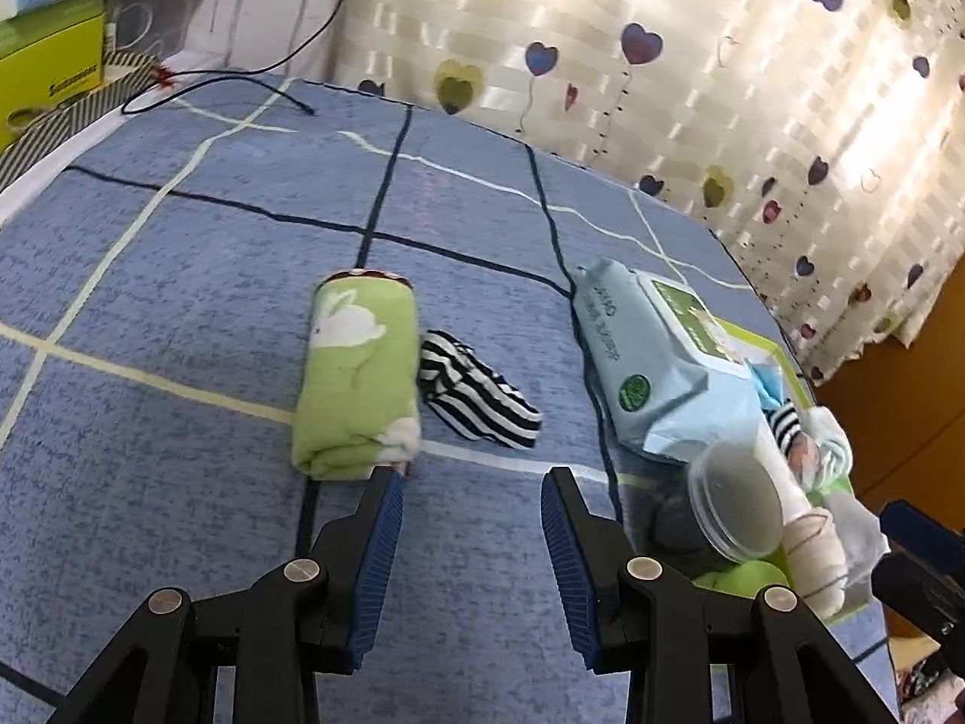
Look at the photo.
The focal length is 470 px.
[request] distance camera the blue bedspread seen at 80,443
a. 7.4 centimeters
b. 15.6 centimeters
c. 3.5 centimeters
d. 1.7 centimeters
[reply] b
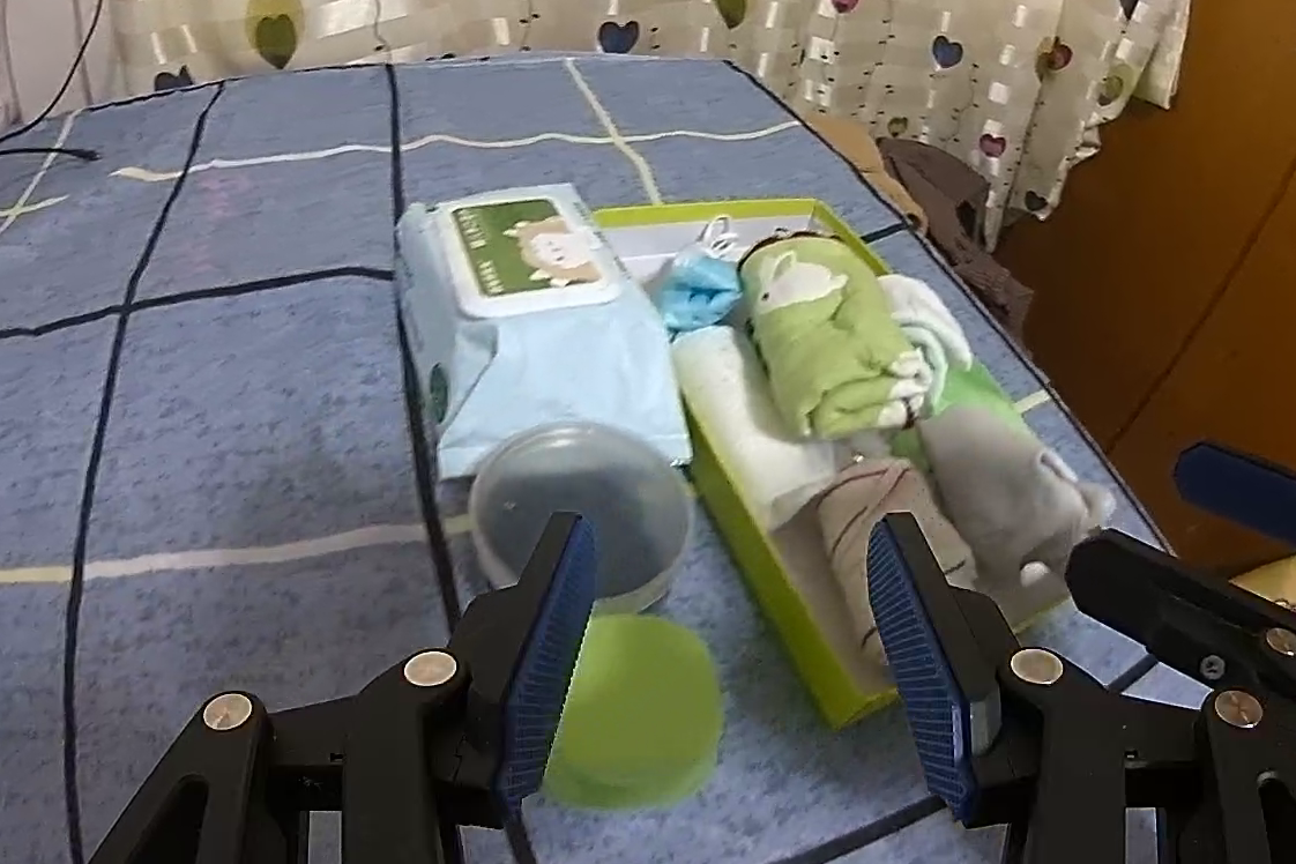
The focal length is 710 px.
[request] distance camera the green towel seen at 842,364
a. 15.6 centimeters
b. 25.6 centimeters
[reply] b
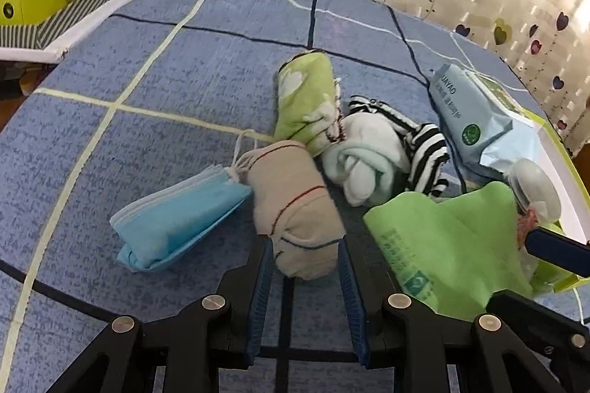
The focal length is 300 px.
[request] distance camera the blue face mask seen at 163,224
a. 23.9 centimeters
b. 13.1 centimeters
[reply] b
